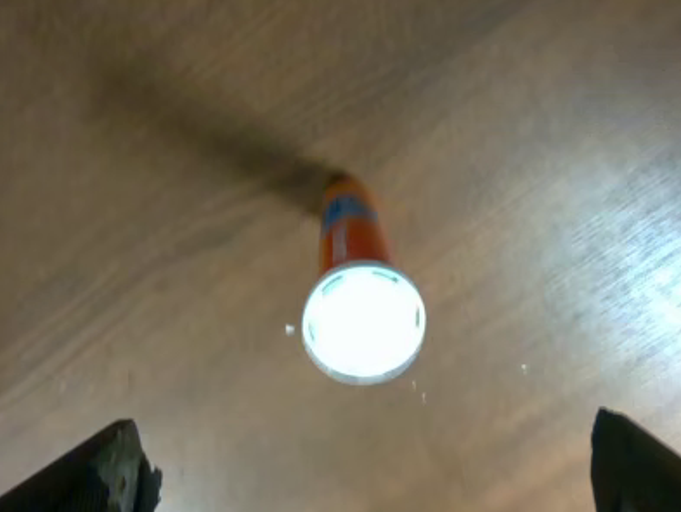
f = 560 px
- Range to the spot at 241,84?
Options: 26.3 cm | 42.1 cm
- 26.3 cm
